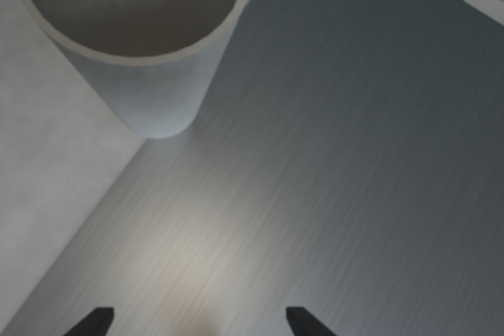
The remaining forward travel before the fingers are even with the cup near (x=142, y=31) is 7.8 cm.
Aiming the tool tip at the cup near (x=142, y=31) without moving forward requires 3.4 cm left and 13.6 cm up.
